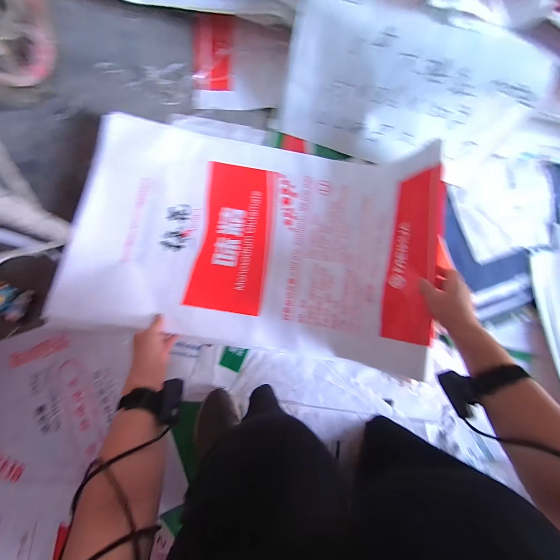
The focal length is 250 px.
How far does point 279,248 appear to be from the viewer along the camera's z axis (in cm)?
64.4

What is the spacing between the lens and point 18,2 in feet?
1.70

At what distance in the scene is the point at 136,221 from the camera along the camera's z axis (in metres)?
0.60

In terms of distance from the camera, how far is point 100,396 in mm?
601

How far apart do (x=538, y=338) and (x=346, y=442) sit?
23.44 inches

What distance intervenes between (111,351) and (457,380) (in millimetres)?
727

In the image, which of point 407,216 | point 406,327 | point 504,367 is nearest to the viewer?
point 504,367

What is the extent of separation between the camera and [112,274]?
57.6cm

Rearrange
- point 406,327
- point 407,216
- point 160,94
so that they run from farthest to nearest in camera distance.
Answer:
point 160,94
point 407,216
point 406,327

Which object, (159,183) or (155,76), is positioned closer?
(159,183)

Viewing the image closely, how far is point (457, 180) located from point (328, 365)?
618 millimetres

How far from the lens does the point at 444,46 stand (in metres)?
0.53

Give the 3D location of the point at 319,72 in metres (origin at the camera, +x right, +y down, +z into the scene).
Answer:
(0.096, -0.513, 0.614)

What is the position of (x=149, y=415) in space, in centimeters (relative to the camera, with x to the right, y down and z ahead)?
(-21.0, 21.9, 40.1)

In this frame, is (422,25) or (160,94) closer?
(422,25)

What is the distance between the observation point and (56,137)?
2.196ft

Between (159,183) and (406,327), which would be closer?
(406,327)

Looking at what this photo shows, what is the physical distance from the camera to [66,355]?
1.972ft

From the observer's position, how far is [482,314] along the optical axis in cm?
69.7

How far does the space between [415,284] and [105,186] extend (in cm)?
71.9

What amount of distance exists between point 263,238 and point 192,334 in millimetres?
299

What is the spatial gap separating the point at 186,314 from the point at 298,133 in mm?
573

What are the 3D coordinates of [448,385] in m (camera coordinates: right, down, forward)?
(0.276, 0.172, 0.407)
